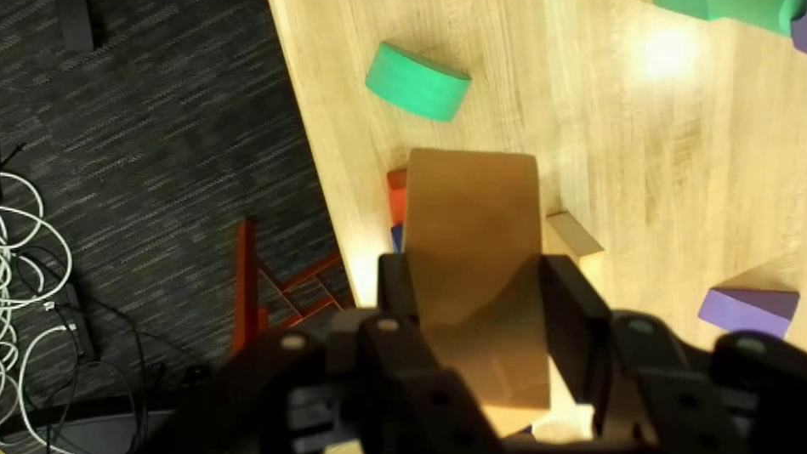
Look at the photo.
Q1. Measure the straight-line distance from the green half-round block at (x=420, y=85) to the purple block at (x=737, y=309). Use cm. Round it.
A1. 42

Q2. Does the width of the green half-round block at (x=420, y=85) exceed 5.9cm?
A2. no

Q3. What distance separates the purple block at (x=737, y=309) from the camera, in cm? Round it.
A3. 63

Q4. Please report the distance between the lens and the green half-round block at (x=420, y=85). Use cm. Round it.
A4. 47

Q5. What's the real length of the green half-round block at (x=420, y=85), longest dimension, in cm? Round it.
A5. 8

